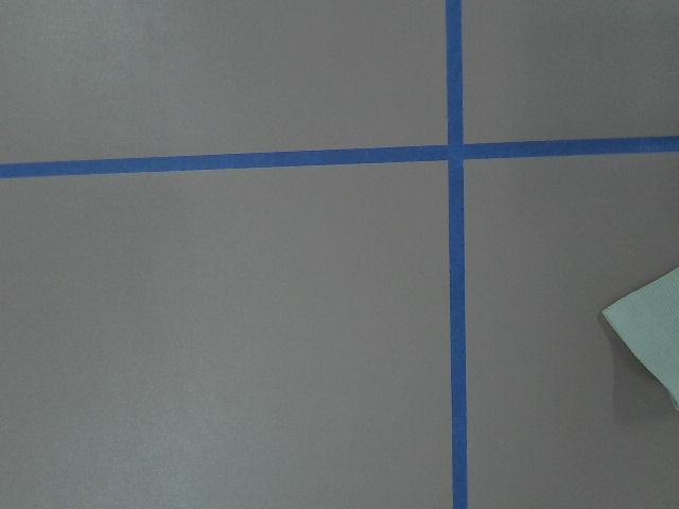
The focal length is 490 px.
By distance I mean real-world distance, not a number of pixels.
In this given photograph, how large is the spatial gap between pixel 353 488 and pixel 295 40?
1.009ft

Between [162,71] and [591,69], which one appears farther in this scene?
[162,71]

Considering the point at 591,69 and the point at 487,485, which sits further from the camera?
the point at 487,485

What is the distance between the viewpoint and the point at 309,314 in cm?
33.9

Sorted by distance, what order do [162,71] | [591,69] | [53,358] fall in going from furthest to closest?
[53,358], [162,71], [591,69]

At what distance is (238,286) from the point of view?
0.342 metres

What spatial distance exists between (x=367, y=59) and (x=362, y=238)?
0.383 ft

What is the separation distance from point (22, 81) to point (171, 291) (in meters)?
0.181

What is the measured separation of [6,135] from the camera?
1.144ft

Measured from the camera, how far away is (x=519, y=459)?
333 millimetres

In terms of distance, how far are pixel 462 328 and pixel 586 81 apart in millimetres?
176

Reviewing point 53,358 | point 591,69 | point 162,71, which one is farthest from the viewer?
point 53,358

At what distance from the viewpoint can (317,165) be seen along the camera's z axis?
331 millimetres

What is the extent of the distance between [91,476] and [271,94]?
0.999ft

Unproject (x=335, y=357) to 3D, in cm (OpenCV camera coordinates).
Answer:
(-0.3, 6.9, 33.9)

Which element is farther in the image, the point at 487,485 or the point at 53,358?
the point at 53,358

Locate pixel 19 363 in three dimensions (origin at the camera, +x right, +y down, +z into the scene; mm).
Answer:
(-235, 78, 361)

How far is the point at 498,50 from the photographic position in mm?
315

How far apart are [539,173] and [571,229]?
4.2 cm

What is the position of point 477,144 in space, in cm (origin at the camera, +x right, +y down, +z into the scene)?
(9.0, -7.3, 32.1)

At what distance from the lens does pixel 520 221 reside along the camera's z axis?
322 millimetres

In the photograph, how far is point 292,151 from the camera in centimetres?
33.2

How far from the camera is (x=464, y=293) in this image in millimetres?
328
